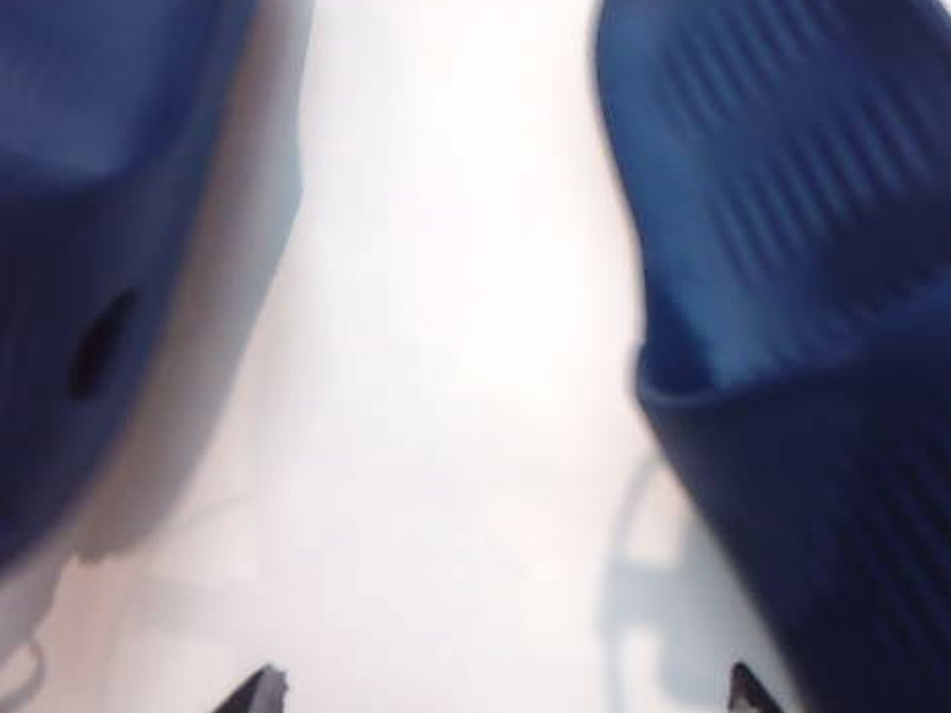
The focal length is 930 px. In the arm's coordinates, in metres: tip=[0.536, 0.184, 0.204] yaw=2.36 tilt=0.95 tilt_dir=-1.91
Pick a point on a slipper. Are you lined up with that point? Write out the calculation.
Slipper: at (935, 399)
Going straight down, the gripper lands at: (821, 638)
Offset right in the image: about 0.030 m
Offset up in the image: about 0.039 m
Image right, in the arm's axes = (cos(yaw), sin(yaw)) = (cos(2.36), sin(2.36)) = (-0.710, 0.704)
Image up, in the arm's axes = (-sin(yaw), cos(yaw)) = (-0.704, -0.710)
Move = offset right * image right + offset up * image up = 0.030 * (-0.710, 0.704) + 0.039 * (-0.704, -0.710) = (-0.049, -0.007) m
New position = tip + move = (0.536, 0.184) + (-0.049, -0.007) = (0.487, 0.177) m
Distance to move = sqrt((-0.049)^2 + (-0.007)^2) = 0.049 m
Lined up (within 0.02 m)? 0.049 >= 0.02, so no
